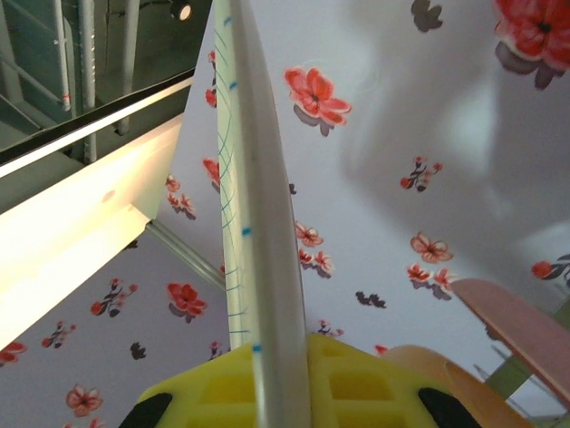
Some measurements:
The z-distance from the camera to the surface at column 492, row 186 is 0.480 metres.
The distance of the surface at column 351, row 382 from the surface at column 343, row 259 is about 0.655 metres.
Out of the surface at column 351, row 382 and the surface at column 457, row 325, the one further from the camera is the surface at column 457, row 325.
